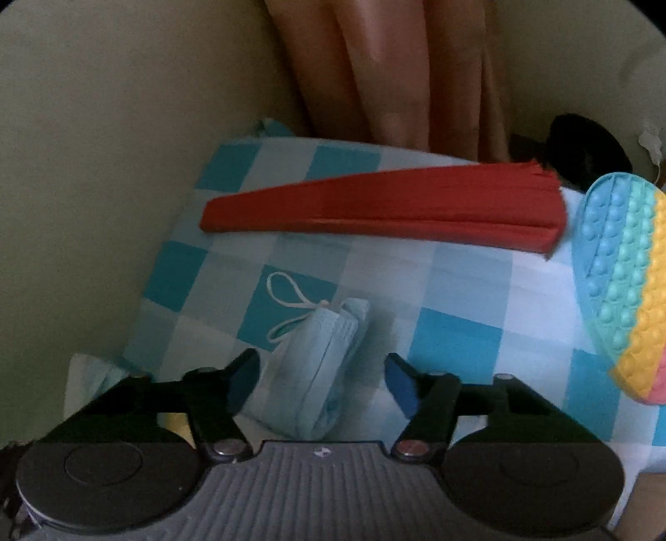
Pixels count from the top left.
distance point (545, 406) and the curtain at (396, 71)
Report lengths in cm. 25.6 centimeters.
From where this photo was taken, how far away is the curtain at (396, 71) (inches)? 8.2 inches.
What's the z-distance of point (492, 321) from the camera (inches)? 6.5 inches.
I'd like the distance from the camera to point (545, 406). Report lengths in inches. 2.7 inches.
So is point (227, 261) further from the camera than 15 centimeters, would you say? Yes.
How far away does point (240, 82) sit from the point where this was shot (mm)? 265 millimeters.
